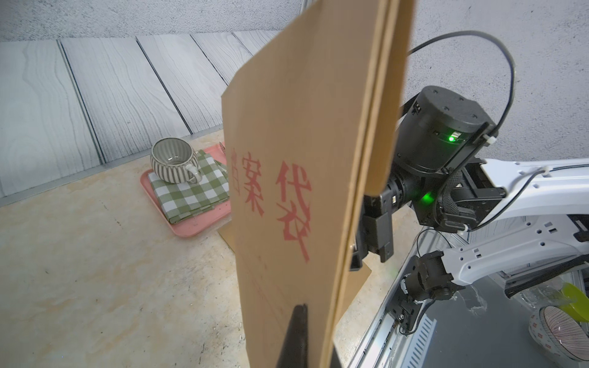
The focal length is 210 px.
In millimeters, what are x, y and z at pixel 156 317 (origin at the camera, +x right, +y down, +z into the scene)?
(-267, 209, 377)

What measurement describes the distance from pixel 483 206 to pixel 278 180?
0.266 meters

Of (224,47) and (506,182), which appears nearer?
(506,182)

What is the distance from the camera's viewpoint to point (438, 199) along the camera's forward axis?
23.1 cm

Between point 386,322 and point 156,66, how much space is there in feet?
2.699

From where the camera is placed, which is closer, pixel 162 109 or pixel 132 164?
pixel 132 164

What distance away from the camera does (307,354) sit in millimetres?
70

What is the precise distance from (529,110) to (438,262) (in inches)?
15.88

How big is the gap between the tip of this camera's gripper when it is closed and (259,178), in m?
0.068

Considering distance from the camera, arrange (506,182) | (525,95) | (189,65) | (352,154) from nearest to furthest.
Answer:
(352,154)
(506,182)
(525,95)
(189,65)

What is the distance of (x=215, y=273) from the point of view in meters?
0.444

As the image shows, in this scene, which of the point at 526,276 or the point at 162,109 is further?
the point at 526,276

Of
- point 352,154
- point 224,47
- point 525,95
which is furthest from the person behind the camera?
point 224,47

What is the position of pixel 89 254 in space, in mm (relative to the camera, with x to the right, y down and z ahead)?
(-417, 109, 402)

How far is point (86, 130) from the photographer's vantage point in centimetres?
47.1

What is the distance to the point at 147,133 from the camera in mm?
571

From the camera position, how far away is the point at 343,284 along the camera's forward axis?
0.068 m

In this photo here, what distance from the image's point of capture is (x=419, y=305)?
0.520m

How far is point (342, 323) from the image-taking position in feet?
1.513

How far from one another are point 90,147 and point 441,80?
91.5cm

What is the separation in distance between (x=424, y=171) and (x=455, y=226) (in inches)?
3.59

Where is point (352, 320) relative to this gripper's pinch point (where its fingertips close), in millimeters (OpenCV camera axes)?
(114, 217, 374)

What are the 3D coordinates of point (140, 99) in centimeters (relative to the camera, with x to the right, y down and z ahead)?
(-41.4, -23.1, 52.8)

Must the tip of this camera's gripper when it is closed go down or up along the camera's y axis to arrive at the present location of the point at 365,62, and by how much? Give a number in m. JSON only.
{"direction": "up", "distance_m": 0.081}

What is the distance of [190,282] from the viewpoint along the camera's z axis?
0.422 metres

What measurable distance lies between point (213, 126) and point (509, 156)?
0.879 metres

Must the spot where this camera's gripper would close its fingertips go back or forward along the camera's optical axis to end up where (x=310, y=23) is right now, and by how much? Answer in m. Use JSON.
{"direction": "back", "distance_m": 0.028}
